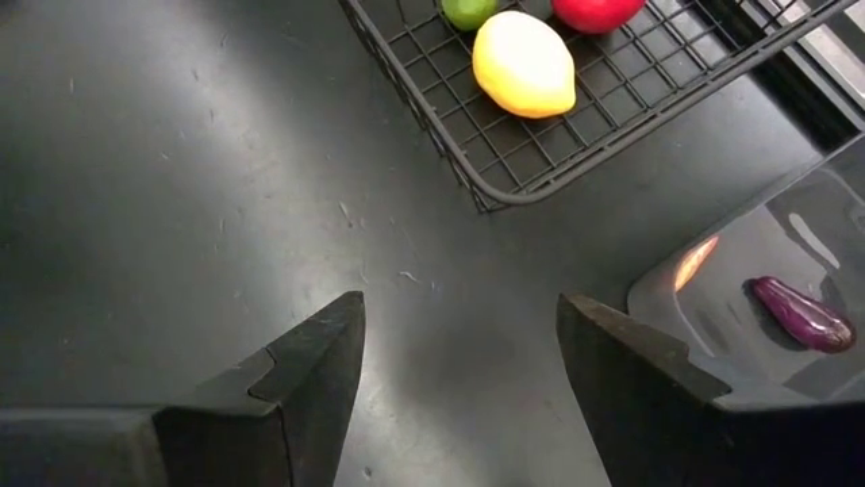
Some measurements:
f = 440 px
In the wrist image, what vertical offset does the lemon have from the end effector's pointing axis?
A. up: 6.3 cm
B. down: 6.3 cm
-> A
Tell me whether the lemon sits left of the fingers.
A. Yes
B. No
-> B
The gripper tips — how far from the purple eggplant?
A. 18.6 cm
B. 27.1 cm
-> B
